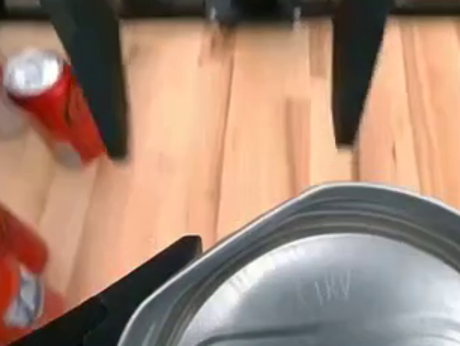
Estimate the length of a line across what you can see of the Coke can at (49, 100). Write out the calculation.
Real size ≈ 12.7 cm
Endpoints: (25, 52), (82, 165)
Size in the image = √((82 − 25)² + (165 − 52)²) = 127 px
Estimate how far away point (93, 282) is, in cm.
46.6
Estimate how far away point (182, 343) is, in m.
0.07
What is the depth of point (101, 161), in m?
0.54
